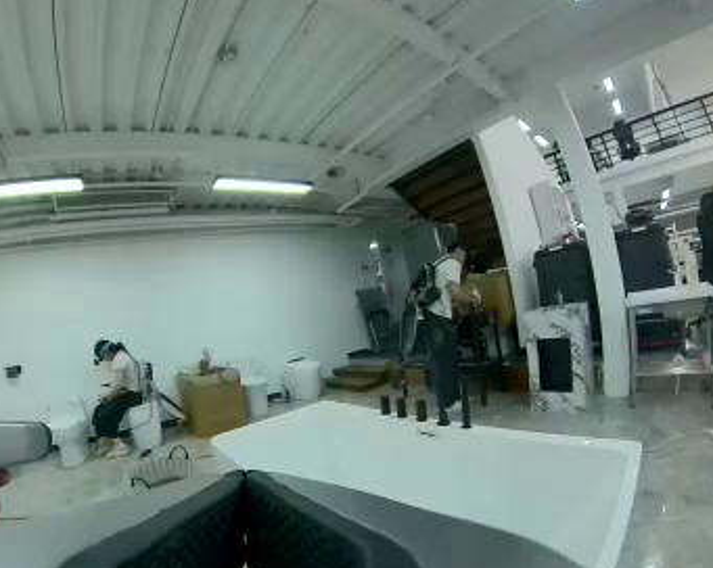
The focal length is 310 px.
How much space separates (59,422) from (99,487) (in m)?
0.969

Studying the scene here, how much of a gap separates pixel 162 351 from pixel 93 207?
187.3 cm

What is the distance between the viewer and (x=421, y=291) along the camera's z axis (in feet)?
9.757

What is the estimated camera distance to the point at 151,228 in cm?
320.4

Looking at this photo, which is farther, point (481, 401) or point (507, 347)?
point (507, 347)

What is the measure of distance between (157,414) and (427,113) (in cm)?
417.4

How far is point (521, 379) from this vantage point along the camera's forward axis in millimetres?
3110

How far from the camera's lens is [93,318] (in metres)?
2.780

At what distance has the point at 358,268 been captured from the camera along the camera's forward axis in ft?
18.635

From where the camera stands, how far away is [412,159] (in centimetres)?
376.8

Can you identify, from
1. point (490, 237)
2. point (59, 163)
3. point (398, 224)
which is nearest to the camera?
point (59, 163)

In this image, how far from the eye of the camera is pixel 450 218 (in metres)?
4.876

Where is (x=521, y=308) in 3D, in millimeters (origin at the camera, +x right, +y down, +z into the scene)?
(1692, 211, 3288)

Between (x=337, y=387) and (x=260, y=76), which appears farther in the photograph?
(x=337, y=387)

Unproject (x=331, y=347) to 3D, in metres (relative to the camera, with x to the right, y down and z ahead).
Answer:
(-0.366, 0.986, 4.921)

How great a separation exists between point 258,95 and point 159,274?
2.444 meters

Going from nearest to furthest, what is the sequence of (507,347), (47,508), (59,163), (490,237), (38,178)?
(47,508), (38,178), (59,163), (507,347), (490,237)

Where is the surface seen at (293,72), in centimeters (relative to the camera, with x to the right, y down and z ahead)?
(-38.2, -164.1, 223.8)

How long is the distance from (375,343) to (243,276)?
7.792 ft

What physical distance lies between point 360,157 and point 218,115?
72.89 inches

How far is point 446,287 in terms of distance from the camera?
9.609ft

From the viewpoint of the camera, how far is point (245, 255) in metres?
4.288

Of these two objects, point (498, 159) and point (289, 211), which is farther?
point (289, 211)
